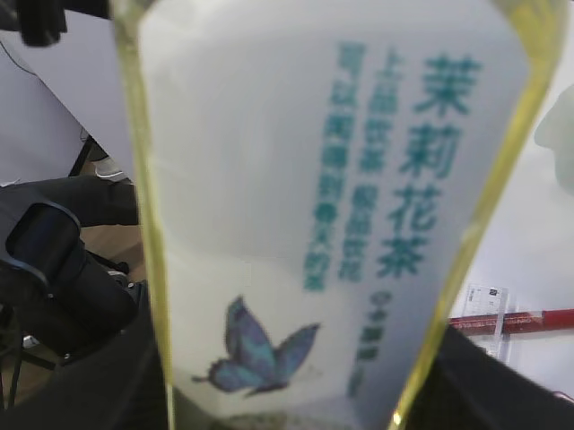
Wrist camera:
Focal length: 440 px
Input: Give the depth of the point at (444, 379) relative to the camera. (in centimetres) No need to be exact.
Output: 7 cm
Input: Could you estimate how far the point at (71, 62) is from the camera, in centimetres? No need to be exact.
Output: 103 cm
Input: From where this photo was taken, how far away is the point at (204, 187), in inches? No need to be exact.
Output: 2 in
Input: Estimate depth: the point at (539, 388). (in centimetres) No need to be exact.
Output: 7 cm
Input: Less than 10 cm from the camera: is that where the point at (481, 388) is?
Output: yes
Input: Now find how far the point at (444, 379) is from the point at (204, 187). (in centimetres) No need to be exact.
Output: 5 cm
